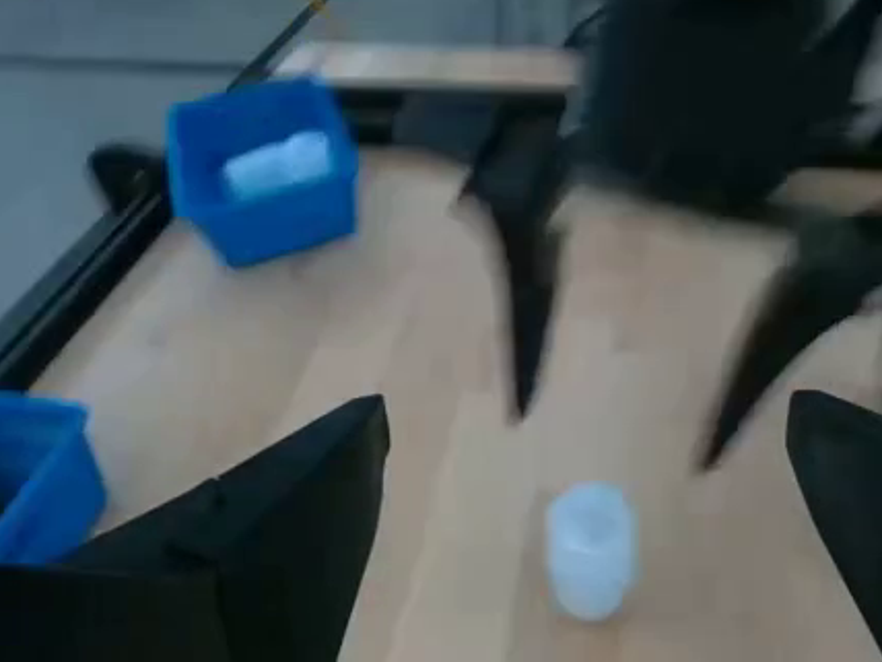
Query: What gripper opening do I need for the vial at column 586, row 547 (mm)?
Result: 34 millimetres
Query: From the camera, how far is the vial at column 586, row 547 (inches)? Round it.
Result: 9 inches
